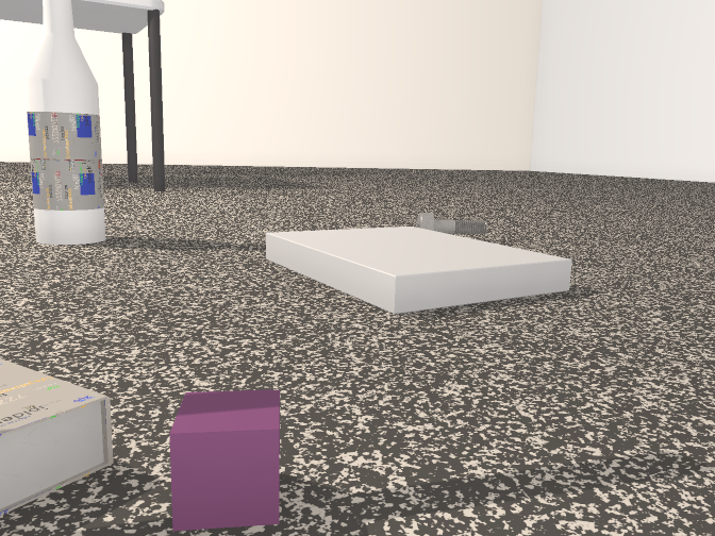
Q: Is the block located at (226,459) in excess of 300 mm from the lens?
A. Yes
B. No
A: B
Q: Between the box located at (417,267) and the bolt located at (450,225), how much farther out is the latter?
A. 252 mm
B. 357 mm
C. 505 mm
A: B
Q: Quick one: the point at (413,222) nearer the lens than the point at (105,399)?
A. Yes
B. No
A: B
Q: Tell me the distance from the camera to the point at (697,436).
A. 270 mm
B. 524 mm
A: A
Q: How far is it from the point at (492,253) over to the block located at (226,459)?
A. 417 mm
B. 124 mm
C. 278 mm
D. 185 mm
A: A
